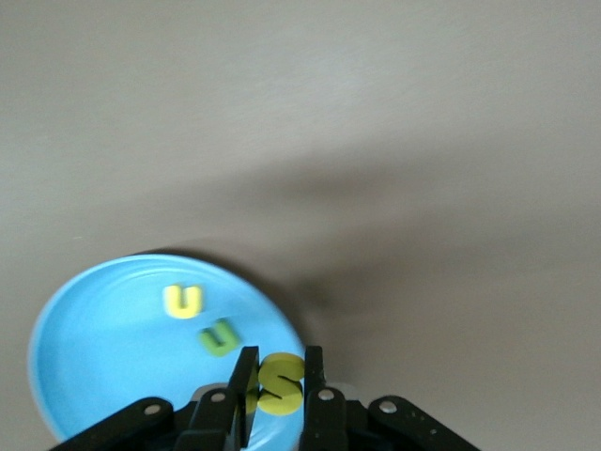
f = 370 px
Prompt: Do you think the spot at (190, 121) or the spot at (114, 347) is closer to the camera?
Response: The spot at (190, 121)

Prompt: Are the camera and the spot at (376, 24) separated by more than 430 mm? (yes/no)
Response: No

Prompt: Tell me the distance from the viewpoint to the spot at (337, 156). Roughly is fine.
Response: 234 mm

Prompt: Let me know the depth of the spot at (586, 259). Roughly is fine.
Response: 244 mm

Prompt: How far from the camera would you say the spot at (78, 47) is? Roughly is fine.
Response: 225 mm

Prompt: What's the 3D distance the spot at (190, 121) to the spot at (78, 47)? Roughly is fine.
Response: 81 mm

